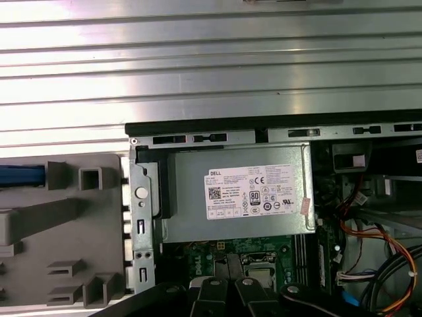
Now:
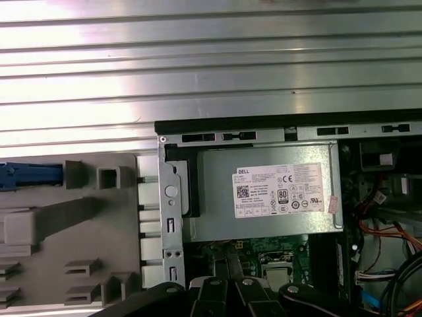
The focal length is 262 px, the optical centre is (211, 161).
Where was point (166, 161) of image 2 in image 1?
[137, 163]
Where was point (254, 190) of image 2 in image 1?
[226, 192]
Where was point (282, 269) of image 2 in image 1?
[265, 269]
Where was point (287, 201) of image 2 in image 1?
[259, 203]
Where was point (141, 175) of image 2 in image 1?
[125, 176]
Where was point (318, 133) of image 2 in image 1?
[289, 135]
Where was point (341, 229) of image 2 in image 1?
[314, 230]
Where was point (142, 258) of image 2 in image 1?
[126, 259]
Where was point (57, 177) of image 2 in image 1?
[38, 178]
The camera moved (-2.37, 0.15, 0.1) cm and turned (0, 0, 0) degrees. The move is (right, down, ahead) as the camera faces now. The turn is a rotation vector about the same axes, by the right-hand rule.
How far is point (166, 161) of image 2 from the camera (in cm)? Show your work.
In image 1: (137, 163)
Lens distortion: small
Corrected for the turn = (137, 163) rotated by (0, 0, 0) degrees = (137, 163)
Parallax in x = 137 - 166 = -29 px
Pixels from centre = 137 - 211 = -74 px
Depth = (focal length * move right - pixels from centre * move ahead) / parallax = (262 * (-2.37) - (-74) * 0.1) / (-29) = (-620.94 - (-7.4)) / (-29) = -613.54 / (-29) = 21.2 cm
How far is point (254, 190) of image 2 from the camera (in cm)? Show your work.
In image 1: (226, 192)
Lens distortion: small
Corrected for the turn = (226, 192) rotated by (0, 0, 0) degrees = (226, 192)
Parallax in x = 226 - 254 = -28 px
Pixels from centre = 226 - 211 = 15 px
Depth = (focal length * move right - pixels from centre * move ahead) / parallax = (262 * (-2.37) - 15 * 0.1) / (-28) = (-620.94 - 1.5) / (-28) = -622.44 / (-28) = 22.2 cm
